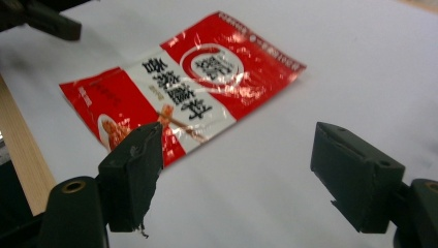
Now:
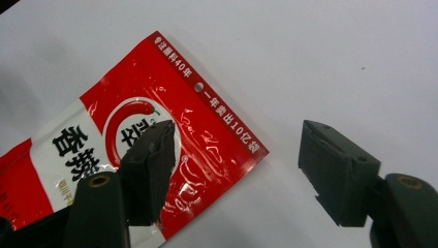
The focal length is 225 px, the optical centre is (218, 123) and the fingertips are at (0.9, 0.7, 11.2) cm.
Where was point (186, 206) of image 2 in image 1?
[247, 100]
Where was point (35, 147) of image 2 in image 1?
[127, 67]
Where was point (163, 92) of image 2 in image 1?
[226, 41]
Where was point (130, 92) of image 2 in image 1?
[200, 41]
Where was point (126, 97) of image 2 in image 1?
[197, 44]
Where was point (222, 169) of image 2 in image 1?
[272, 81]
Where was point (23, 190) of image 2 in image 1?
[122, 88]
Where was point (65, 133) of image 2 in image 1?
[151, 61]
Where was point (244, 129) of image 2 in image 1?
[287, 58]
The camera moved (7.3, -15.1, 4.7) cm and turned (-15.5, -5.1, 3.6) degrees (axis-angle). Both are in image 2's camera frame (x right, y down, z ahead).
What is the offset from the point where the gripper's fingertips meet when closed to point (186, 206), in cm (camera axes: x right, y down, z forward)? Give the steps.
Same point in image 1: (247, 100)
Lens distortion: small
Without the rotation = (247, 100) rotated by (15.5, 5.1, -3.6) degrees = (267, 32)
Shift in y = 32 − 206 = -174 px
Pixels from centre = 32 − 123 = -91 px
Depth = (focal length × move down − pixels from centre × move ahead) / shift = (225 × (-15.1) − (-91) × 4.7) / (-174) = (-3397.5 − (-427.7)) / (-174) = -2969.8 / (-174) = 17.1 cm
Right of the camera = (x − centre x) × depth / focal length = (186 − 218) × 17.1 / 225 = -2.4 cm
Down from the camera = (y − centre y) × depth / focal length = (206 − 123) × 17.1 / 225 = 6.3 cm
From the fingertips = (right, down, depth) − fingertips = (-2.4, 6.3, 17.1) − (0.9, 0.7, 11.2) = (-3.3, 5.6, 5.9) cm
Between the fingers? no
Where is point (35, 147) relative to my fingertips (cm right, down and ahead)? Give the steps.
Same point in image 1: (127, 67)
Lens distortion: small
Without the rotation = (127, 67) rotated by (15.5, 5.1, -3.6) degrees = (136, 5)
Shift in y = 5 − 147 = -142 px
Pixels from centre = 5 − 123 = -118 px
Depth = (focal length × move down − pixels from centre × move ahead) / shift = (225 × (-15.1) − (-118) × 4.7) / (-142) = (-3397.5 − (-554.6)) / (-142) = -2842.9 / (-142) = 20.0 cm
Right of the camera = (x − centre x) × depth / focal length = (35 − 218) × 20.0 / 225 = -16.3 cm
Down from the camera = (y − centre y) × depth / focal length = (147 − 123) × 20.0 / 225 = 2.1 cm
From the fingertips = (right, down, depth) − fingertips = (-16.3, 2.1, 20.0) − (0.9, 0.7, 11.2) = (-17.2, 1.4, 8.8) cm
Between the fingers? no
